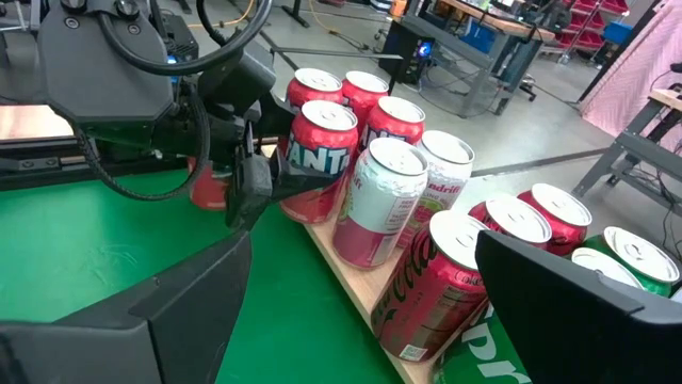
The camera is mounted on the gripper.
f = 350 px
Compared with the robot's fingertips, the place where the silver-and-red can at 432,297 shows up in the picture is lower.
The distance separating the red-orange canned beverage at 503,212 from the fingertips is 8.0in.
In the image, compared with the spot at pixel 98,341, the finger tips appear higher.
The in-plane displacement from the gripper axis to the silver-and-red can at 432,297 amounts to 2.1in right and 3.7in down.
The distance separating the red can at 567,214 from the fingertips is 10.5in.
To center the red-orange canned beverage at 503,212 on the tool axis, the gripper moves 4.7in right and 2.3in down.
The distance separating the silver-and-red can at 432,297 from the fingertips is 5.7in.
